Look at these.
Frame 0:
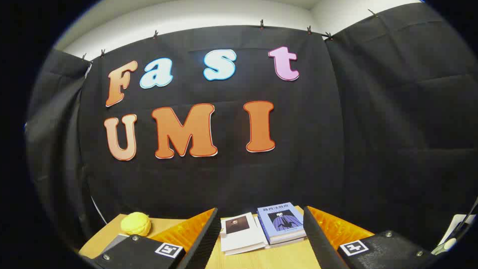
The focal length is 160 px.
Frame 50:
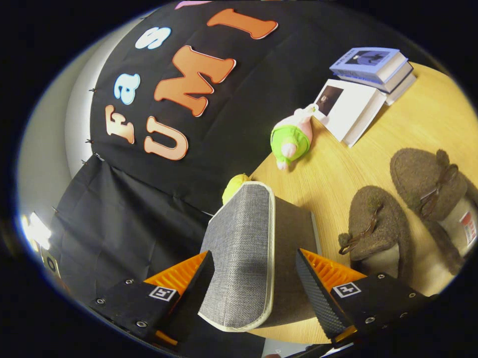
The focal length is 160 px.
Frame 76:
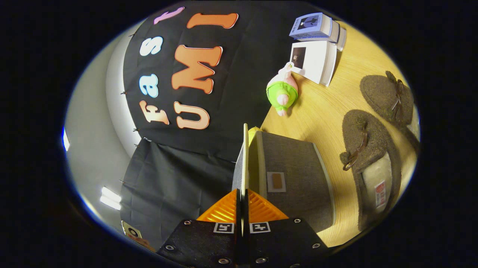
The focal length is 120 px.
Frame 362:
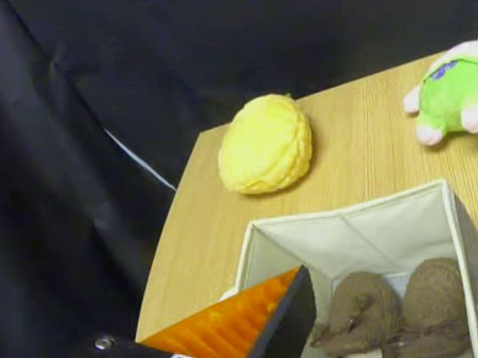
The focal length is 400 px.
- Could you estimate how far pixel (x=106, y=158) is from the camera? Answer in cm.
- 114.9 centimeters
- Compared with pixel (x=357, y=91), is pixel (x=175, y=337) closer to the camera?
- yep
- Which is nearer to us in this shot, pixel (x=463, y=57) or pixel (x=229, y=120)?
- pixel (x=463, y=57)
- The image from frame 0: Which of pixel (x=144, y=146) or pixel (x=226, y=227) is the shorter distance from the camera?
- pixel (x=226, y=227)
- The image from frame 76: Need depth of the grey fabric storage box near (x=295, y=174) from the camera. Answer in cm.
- 19.4 centimeters
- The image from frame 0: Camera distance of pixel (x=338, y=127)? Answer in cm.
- 90.4 centimeters
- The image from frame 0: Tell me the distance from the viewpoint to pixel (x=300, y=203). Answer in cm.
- 86.8 centimeters
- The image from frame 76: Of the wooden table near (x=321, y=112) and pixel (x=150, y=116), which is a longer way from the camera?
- pixel (x=150, y=116)
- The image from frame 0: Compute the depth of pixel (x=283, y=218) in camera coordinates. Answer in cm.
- 54.6 centimeters
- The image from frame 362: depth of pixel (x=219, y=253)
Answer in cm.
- 67.6 centimeters
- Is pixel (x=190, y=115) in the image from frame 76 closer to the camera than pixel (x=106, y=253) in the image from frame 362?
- yep
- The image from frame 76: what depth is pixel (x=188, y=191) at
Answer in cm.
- 95.9 centimeters
